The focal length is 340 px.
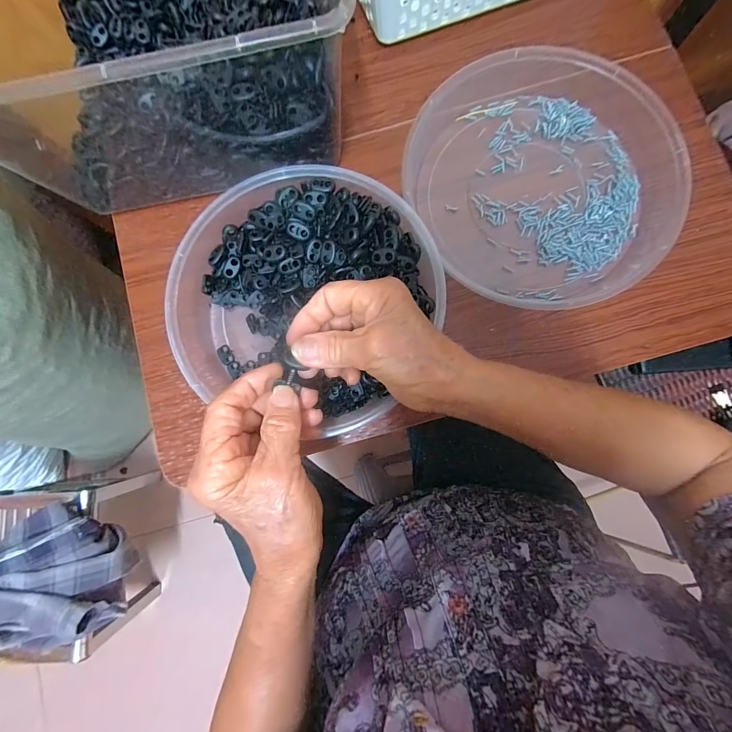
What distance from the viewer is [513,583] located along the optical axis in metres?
0.230

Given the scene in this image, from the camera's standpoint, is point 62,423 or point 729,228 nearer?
point 729,228

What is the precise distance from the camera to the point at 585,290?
0.312 metres

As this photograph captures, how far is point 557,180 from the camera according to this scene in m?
0.324

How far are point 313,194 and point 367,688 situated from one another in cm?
35.7

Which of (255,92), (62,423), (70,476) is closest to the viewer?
(255,92)

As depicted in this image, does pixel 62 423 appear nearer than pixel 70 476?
Yes

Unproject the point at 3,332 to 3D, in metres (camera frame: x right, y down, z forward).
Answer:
(-0.424, -0.039, 0.400)

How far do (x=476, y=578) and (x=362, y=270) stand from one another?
25.0cm

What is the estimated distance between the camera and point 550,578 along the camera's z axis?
8.91 inches

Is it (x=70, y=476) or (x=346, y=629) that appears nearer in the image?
(x=346, y=629)

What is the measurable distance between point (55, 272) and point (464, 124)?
0.523 metres

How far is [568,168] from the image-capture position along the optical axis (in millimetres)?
324

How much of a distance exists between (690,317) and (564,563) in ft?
0.831

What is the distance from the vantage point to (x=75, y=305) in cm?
47.5

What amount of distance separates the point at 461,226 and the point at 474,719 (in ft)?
1.160

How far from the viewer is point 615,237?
1.031ft

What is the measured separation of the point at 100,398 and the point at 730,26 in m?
1.088

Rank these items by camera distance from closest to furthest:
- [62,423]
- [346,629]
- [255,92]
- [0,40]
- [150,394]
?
[255,92], [346,629], [150,394], [0,40], [62,423]

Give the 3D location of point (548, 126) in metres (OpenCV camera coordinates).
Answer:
(0.176, -0.231, 0.330)

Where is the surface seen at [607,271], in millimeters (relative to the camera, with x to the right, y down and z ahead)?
(221, -86, 312)

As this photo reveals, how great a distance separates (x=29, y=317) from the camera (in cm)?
41.6

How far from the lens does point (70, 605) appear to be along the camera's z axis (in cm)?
53.0
